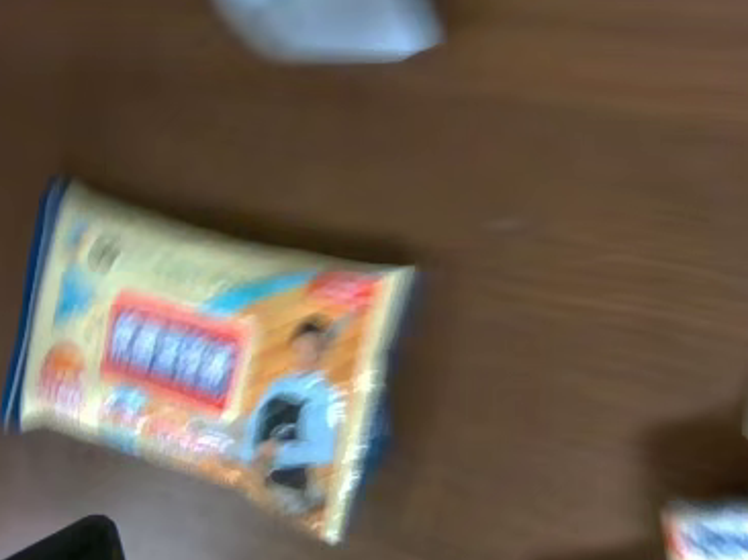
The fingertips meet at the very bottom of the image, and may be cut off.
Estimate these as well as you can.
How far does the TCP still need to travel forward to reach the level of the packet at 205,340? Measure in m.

The along-axis distance from the fingertips to the packet at 205,340 works out to 0.218 m.

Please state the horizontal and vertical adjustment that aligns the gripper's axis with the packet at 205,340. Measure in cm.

The in-plane displacement from the gripper axis to the packet at 205,340 amounts to 11.8 cm left and 7.8 cm down.

